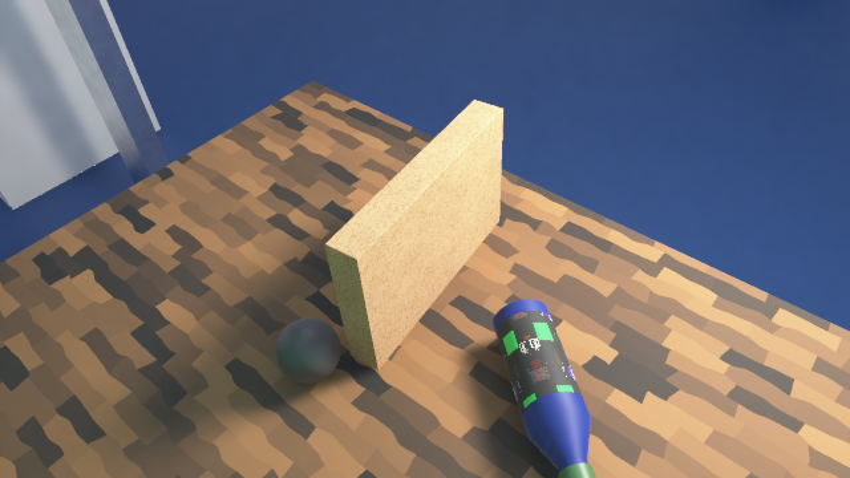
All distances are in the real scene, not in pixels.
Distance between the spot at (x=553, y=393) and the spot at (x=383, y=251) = 197 millimeters
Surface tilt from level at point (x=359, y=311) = 90°
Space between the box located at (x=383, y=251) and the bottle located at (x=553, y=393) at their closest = 81 millimeters
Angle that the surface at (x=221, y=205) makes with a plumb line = 90°
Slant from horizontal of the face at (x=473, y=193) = 90°
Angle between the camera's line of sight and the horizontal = 45°
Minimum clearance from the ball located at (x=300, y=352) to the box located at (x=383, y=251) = 8 millimeters
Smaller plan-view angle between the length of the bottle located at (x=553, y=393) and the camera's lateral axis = 80°
